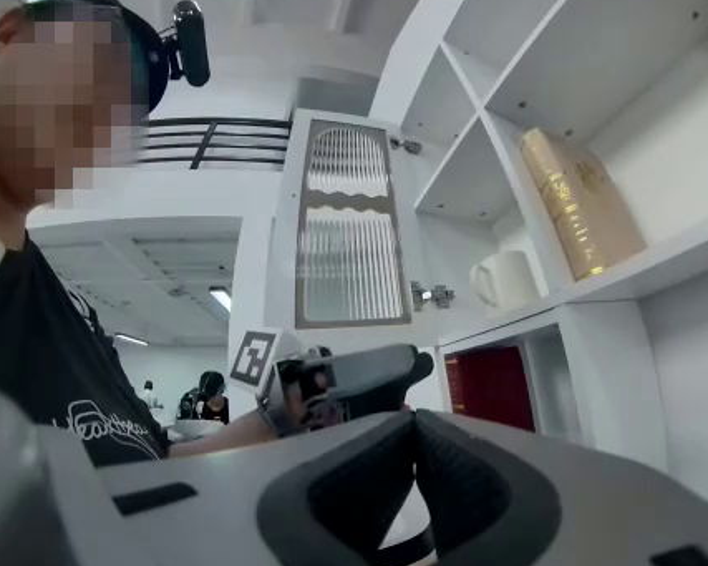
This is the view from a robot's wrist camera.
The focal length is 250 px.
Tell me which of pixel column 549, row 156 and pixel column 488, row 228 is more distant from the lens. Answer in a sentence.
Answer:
It would be pixel column 488, row 228.
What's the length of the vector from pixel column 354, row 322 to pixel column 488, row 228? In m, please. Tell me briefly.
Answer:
0.435m
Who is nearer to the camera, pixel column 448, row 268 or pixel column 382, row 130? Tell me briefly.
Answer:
Going with pixel column 448, row 268.
